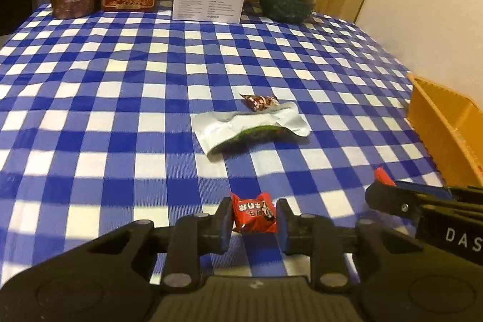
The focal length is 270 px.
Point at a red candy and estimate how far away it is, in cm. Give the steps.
Position in the image: (253, 212)
Edges: (253, 198), (253, 232)
Apparent size = 232 - 198 = 34 px
Real size ≈ 1.9 cm
Distance = focal length * real size / apparent size = 270 * 1.9 / 34 = 15.1 cm
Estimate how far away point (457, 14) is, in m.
0.413
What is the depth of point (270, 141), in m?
0.278
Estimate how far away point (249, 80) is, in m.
0.355
